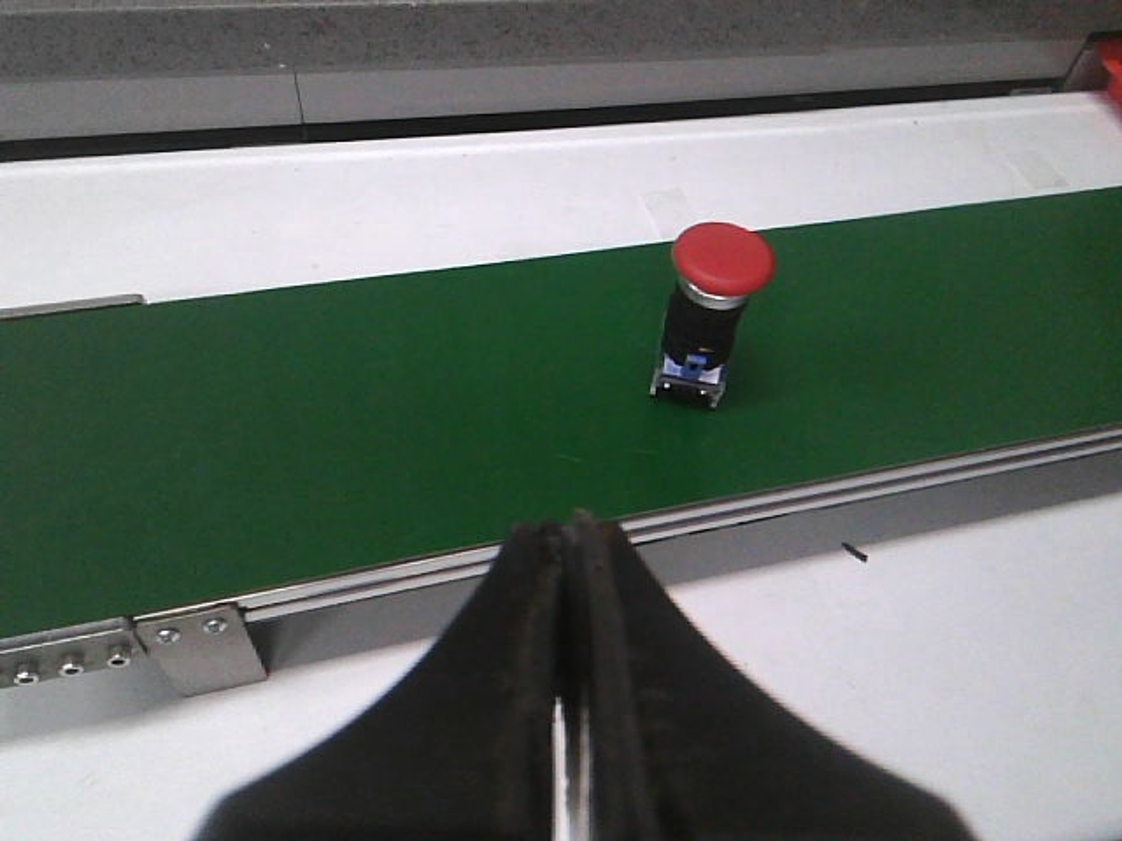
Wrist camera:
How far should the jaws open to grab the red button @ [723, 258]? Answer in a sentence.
The red button @ [723, 258] measures 1.4 inches across.
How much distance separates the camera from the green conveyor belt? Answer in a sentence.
The depth at the green conveyor belt is 13.3 inches.
